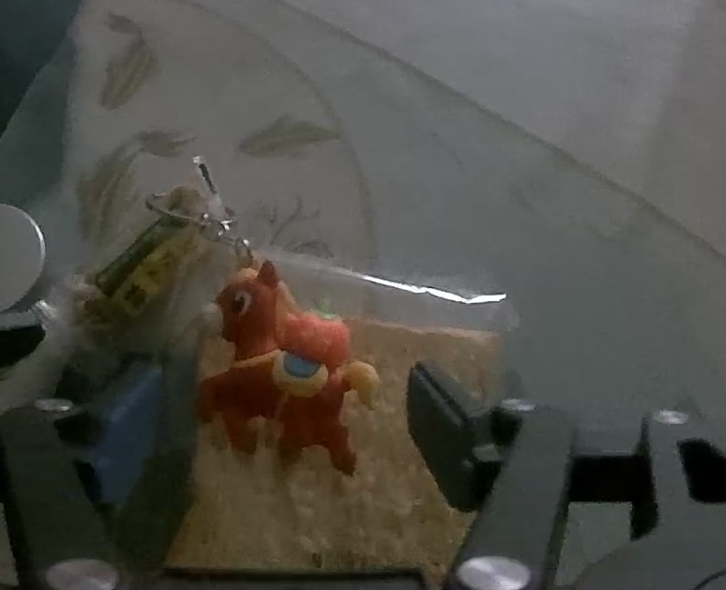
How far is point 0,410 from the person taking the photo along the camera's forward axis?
7.15 inches

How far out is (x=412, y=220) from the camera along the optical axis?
0.233 meters

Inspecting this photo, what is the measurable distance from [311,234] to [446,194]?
0.050m

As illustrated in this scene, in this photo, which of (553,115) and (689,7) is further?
(689,7)

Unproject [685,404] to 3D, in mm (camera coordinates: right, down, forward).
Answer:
(110, 39, 219)

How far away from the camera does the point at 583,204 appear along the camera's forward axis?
248 millimetres

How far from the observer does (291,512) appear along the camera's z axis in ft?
0.524

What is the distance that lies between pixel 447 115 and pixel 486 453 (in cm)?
18.4

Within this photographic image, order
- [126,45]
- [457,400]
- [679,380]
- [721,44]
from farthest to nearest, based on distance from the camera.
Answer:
1. [721,44]
2. [126,45]
3. [679,380]
4. [457,400]

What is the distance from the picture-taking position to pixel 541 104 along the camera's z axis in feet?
0.873

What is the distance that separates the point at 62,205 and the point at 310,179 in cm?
8.4

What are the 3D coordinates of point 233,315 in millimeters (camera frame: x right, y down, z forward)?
(-32, 5, 169)

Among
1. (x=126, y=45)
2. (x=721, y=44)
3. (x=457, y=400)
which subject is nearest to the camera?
(x=457, y=400)

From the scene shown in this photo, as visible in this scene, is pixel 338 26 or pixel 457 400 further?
pixel 338 26

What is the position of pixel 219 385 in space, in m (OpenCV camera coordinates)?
(-0.034, 0.022, 0.164)

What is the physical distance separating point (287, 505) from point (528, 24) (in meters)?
0.228

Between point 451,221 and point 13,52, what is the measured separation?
0.181 meters

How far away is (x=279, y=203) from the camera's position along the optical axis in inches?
8.97

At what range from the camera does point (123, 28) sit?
25.3cm

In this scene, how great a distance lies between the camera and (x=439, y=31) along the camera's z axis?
0.276 m

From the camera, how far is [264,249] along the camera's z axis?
21.9 cm

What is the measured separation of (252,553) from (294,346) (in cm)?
5.1

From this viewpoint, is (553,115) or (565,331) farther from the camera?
(553,115)
